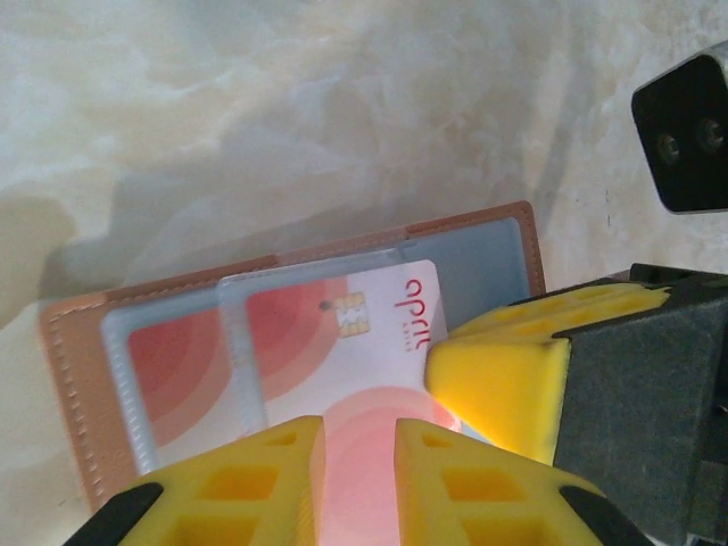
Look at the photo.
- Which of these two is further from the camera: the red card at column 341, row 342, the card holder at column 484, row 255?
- My answer is the card holder.
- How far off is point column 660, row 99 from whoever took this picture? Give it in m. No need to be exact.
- 0.13 m.
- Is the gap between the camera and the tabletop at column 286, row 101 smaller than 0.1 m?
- Nope
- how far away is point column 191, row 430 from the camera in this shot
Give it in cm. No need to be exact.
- 10 cm, roughly.
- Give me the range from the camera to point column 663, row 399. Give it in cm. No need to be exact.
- I'd say 10 cm.
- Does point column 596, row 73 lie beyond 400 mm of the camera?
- Nope
